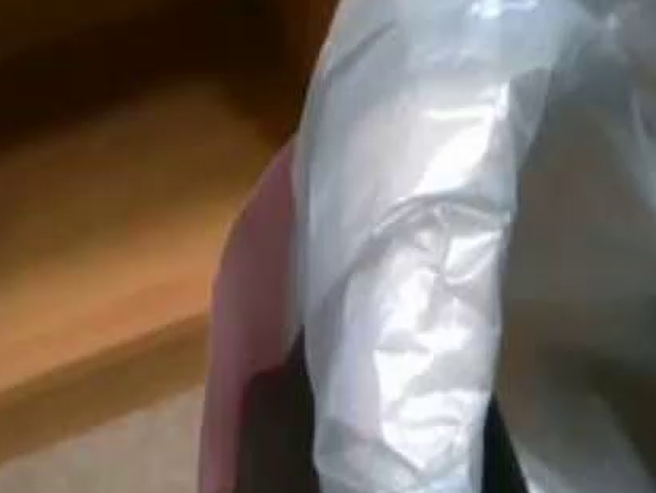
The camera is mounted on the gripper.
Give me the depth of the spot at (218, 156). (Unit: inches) Approximately 23.4 in.
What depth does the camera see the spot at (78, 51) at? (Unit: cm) Approximately 68.6 cm.
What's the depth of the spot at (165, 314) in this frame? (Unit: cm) Approximately 51.2 cm.
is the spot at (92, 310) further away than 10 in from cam Yes.
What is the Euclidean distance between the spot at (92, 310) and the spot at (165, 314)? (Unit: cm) Approximately 5.2 cm.
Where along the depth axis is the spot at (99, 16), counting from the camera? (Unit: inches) Approximately 27.7 in.
